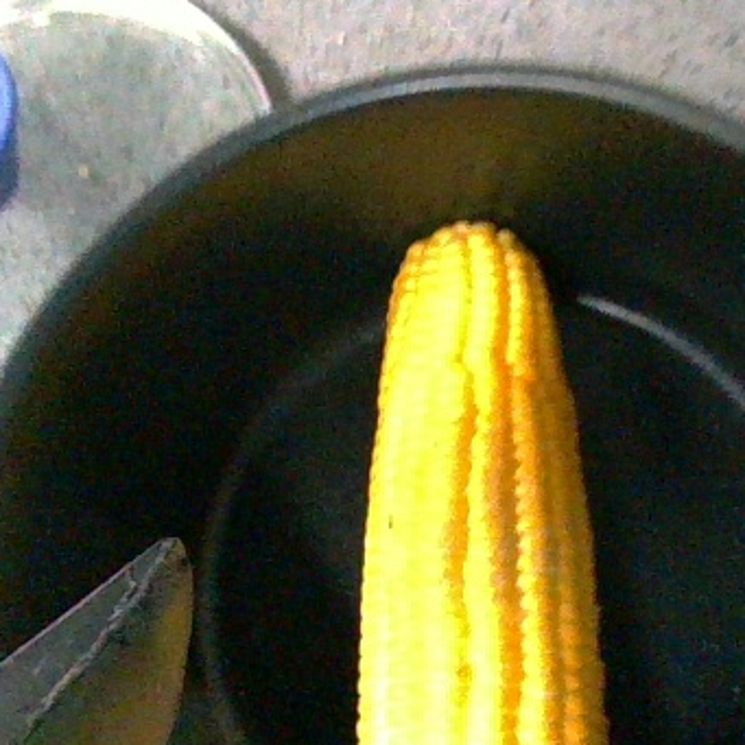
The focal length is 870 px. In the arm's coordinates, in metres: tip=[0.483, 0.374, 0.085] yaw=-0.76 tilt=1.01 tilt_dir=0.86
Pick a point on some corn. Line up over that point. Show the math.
Corn: pixel (477, 553)
Spot straight below the gripper: (546, 651)
Offset right in the picture ≈ -0.013 m
Offset up in the picture ≈ 0.017 m
Picture right, in the arm's axes = (cos(yaw), sin(yaw)) = (cos(-0.76), sin(-0.76)) = (0.725, -0.689)
Picture up, in the arm's axes = (-sin(yaw), cos(yaw)) = (0.689, 0.725)
Move = offset right · picture right + offset up · picture up = -0.013 · (0.725, -0.689) + 0.017 · (0.689, 0.725) = (0.002, 0.021) m
Goal = tip + move = (0.483, 0.374) + (0.002, 0.021) = (0.485, 0.395) m
Length of the move = √(0.002² + 0.021²) = 0.021 m
Lined up to begin with (within 0.02 m)? 0.021 ≥ 0.02, so no
